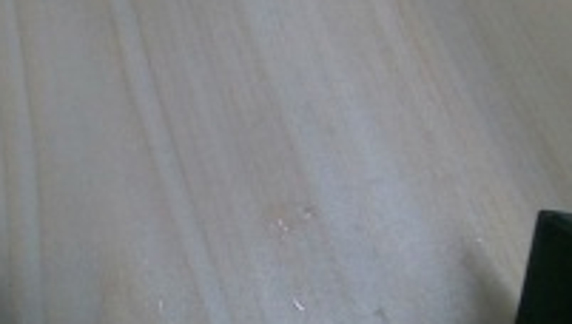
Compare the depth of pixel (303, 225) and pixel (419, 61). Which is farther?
Pixel (419, 61)
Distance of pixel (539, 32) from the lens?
137 millimeters
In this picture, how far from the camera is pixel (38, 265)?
93 millimeters
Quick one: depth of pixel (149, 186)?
104 millimeters
